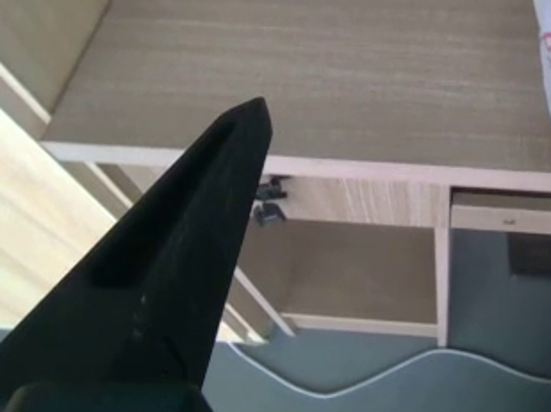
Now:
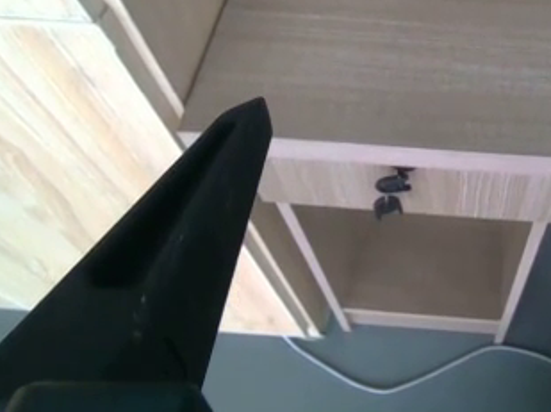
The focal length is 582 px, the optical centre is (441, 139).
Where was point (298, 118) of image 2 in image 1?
[165, 126]
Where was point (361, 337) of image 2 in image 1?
[304, 342]
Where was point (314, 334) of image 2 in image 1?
[256, 339]
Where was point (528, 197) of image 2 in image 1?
[413, 203]
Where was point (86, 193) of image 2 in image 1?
out of view
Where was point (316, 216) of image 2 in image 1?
hidden
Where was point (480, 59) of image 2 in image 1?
[355, 64]
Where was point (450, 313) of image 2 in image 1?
[388, 317]
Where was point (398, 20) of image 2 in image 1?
[278, 26]
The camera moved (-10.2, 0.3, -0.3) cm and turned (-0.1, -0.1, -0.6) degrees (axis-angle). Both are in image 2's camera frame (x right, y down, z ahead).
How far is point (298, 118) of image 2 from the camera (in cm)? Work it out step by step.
Same point in image 1: (165, 126)
Lens distortion: small
Corrected for the turn = (165, 126) rotated by (0.1, 0.1, 0.6) degrees = (166, 122)
Disparity in x = 166 - 298 = -132 px
Pixels from centre = 166 - 441 = -275 px
Depth = (focal length · move right - pixels from centre · move ahead) / disparity = (582 · (-10.2) - (-275) · (-0.3)) / (-132) = (-5936.4 - 82.5) / (-132) = -6018.9 / (-132) = 45.6 cm
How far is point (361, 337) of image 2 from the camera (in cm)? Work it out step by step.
Same point in image 1: (304, 342)
Lens distortion: small
Corrected for the turn = (304, 342) rotated by (0.1, 0.1, 0.6) degrees = (303, 339)
Disparity in x = 303 - 361 = -58 px
Pixels from centre = 303 - 441 = -138 px
Depth = (focal length · move right - pixels from centre · move ahead) / disparity = (582 · (-10.2) - (-138) · (-0.3)) / (-58) = (-5936.4 - 41.4) / (-58) = -5977.8 / (-58) = 103.1 cm
